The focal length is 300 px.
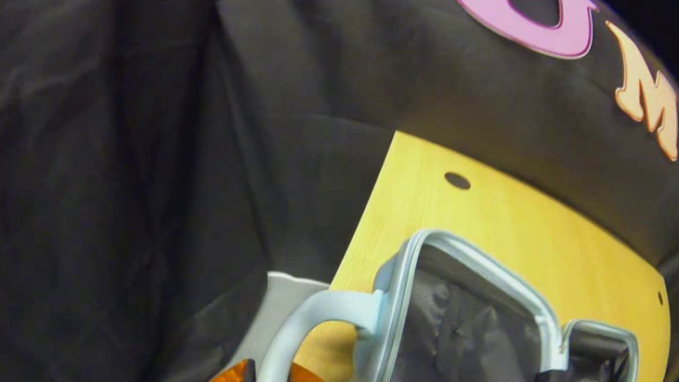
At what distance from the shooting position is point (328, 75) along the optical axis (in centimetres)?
58.5

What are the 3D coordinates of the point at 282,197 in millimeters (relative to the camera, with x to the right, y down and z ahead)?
(-153, 19, 795)

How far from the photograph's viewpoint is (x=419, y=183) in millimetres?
505

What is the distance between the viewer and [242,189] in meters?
0.69

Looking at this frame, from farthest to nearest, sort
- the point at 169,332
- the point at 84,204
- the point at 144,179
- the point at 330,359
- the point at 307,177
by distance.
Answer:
the point at 307,177 → the point at 169,332 → the point at 144,179 → the point at 84,204 → the point at 330,359

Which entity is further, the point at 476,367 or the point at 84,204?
the point at 84,204

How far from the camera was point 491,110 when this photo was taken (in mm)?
551

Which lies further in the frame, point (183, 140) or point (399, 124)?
point (399, 124)

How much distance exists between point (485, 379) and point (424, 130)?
1.839ft

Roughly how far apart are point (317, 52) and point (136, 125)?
1.263ft

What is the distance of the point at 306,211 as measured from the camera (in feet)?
2.69

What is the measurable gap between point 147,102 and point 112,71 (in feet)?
0.28

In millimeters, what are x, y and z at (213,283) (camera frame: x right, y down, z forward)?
(-306, 256, 646)

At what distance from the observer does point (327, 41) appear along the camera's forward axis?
53.5 centimetres

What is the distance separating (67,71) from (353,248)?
0.41m

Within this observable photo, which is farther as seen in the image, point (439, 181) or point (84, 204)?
point (439, 181)

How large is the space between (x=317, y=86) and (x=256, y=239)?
18.96 inches

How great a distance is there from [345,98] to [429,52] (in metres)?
0.22

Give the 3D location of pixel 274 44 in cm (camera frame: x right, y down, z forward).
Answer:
(-10.8, -34.4, 52.8)

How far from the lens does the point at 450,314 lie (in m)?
0.25

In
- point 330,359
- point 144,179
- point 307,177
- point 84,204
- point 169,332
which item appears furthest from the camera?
point 307,177

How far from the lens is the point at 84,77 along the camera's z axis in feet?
0.73

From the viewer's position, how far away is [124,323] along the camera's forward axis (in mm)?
341
